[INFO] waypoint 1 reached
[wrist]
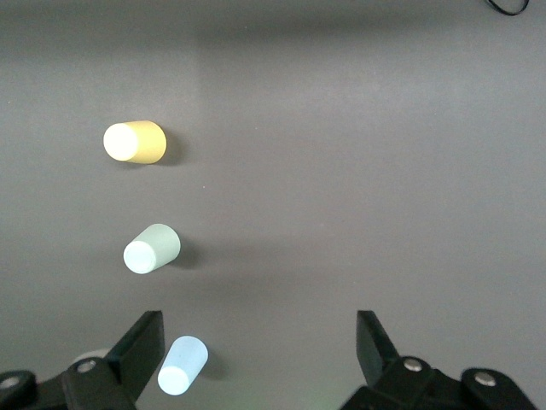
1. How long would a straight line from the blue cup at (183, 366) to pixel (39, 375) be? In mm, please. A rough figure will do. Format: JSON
{"estimate_mm": 364}
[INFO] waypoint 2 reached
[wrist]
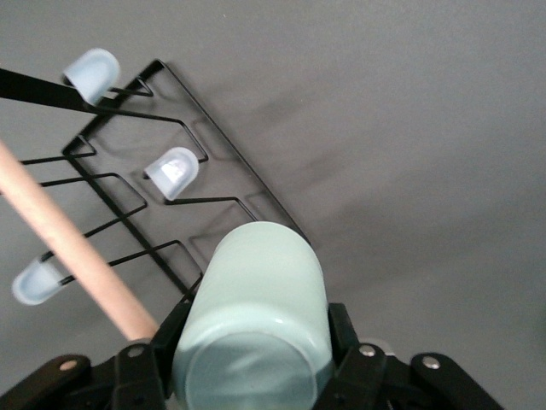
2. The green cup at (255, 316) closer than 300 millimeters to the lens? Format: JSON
{"estimate": true}
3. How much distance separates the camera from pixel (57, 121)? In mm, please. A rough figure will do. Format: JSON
{"estimate_mm": 313}
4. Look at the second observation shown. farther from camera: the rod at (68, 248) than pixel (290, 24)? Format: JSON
{"estimate": false}
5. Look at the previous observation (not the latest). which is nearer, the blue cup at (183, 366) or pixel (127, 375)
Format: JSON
{"estimate": "pixel (127, 375)"}
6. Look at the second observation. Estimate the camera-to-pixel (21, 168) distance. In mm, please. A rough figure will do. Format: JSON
{"estimate_mm": 142}
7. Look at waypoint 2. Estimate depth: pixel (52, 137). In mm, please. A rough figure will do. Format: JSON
{"estimate_mm": 316}
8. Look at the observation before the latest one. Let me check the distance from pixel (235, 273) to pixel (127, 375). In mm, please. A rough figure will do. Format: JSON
{"estimate_mm": 498}
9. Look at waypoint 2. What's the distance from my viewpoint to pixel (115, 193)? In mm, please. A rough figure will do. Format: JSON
{"estimate_mm": 321}
